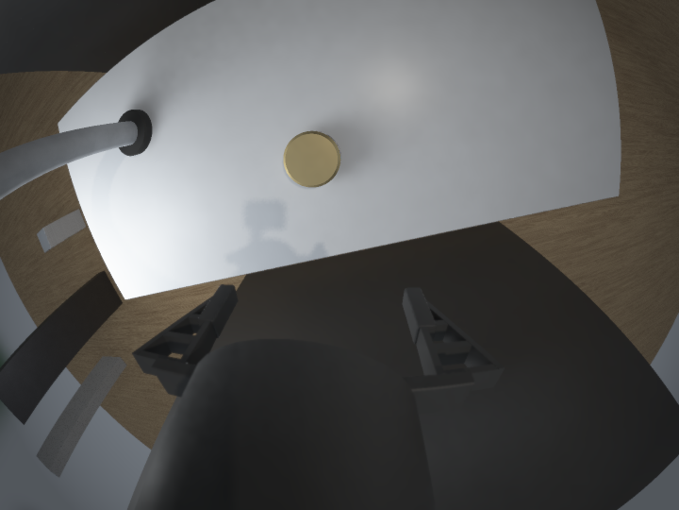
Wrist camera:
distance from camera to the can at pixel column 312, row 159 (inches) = 14.6
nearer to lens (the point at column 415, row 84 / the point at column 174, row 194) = point at column 415, row 84
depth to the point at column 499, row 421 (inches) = 15.7
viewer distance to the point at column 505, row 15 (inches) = 10.4
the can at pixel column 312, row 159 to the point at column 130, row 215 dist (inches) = 16.5
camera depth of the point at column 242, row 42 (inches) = 12.4
